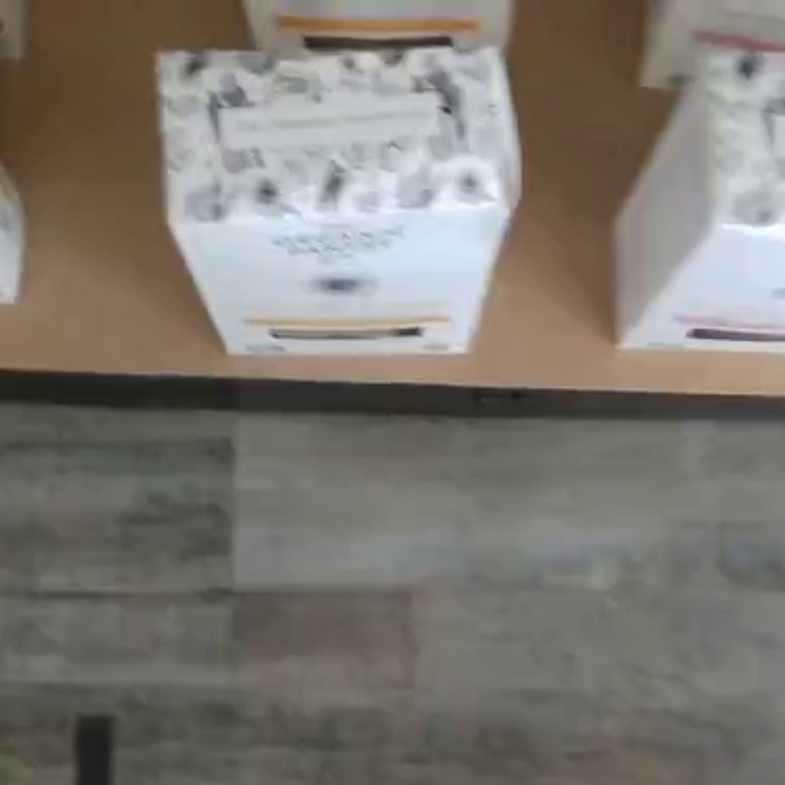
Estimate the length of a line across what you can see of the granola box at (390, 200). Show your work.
Physical size ≈ 12.3 cm
Edge pixels: (170, 206), (517, 198)
Size in pixels = √((517 - 170)² + (206 - 198)²) = 347 px
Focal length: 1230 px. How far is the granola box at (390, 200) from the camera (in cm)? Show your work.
Depth = focal length · physical size / size in pixels = 1230 · 12.3 / 347 = 43.6 cm
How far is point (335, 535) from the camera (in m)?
0.68
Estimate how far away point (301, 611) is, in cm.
67.0
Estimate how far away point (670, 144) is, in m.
0.50
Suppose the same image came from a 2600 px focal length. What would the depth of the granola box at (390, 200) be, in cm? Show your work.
Depth = focal length · physical size / size in pixels = 2600 · 12.3 / 347 = 92.2 cm
